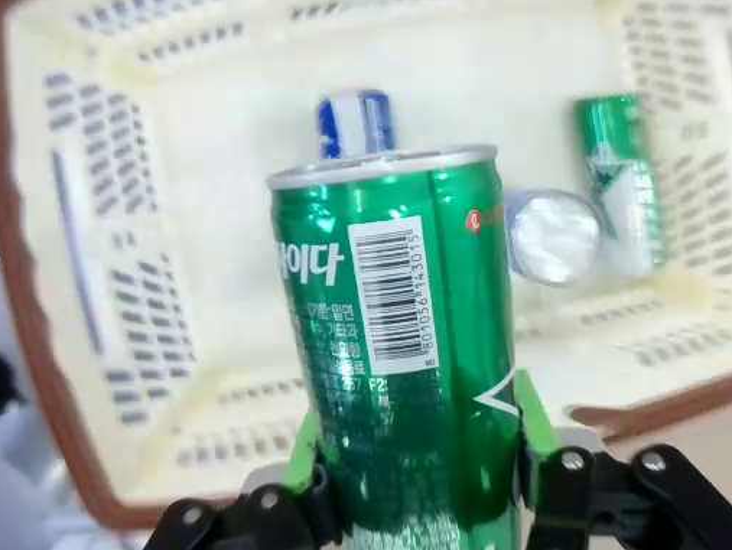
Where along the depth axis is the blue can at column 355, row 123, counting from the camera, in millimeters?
Approx. 327 millimeters
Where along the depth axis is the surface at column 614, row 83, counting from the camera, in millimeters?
Approx. 363 millimeters
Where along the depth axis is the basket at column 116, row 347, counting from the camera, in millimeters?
Approx. 261 millimeters
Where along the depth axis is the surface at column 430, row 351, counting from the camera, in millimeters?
Approx. 102 millimeters
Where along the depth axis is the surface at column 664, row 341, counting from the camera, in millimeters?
Approx. 270 millimeters
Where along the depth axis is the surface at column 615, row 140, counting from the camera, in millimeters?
Approx. 327 millimeters
